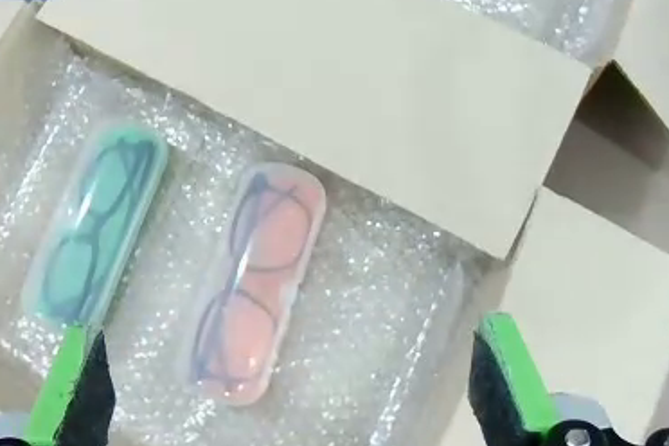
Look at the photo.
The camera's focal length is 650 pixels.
How far from the camera would you say the mint-green case at x=94, y=223 is? Answer: 44.8 centimetres
Width across the pink case at x=259, y=281, please. Answer: 5.6 centimetres
What distance separates the mint-green case at x=94, y=223 from the pink case at x=259, y=281? Answer: 12.4 centimetres
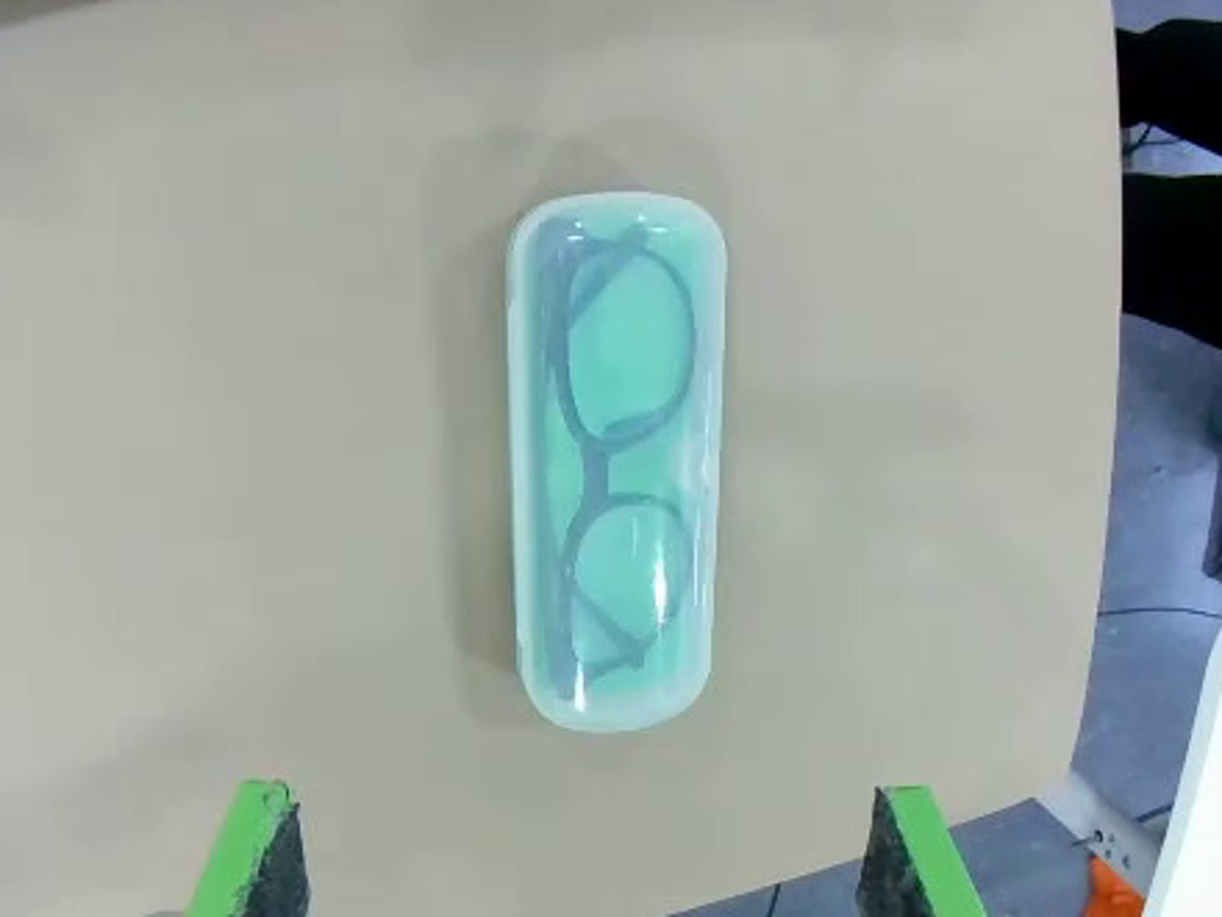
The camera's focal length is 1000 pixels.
How far from the camera would you say the mint-green case is? Answer: 28.9 centimetres
Width across the mint-green case, please. Answer: 6.4 centimetres
